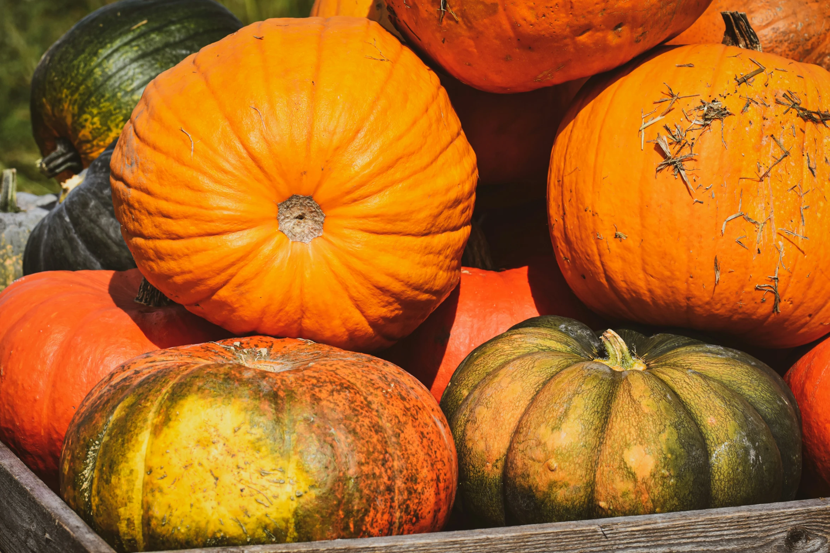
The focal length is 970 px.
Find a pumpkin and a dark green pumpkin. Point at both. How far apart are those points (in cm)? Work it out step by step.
Pumpkin: at (300, 183), depth ≈ 77.6 cm
Dark green pumpkin: at (615, 426), depth ≈ 70.8 cm
Offset in the image plane ≈ 30.0 cm
Depth offset = 77.6 - 70.8 = 6.8 cm
Straight-line distance = √(offset in the image plane² + depth offset²) = √(30.0² + 6.8²) = 30.8 cm
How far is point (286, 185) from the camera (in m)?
0.777
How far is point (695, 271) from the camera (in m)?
0.784
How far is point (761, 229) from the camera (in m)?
0.771
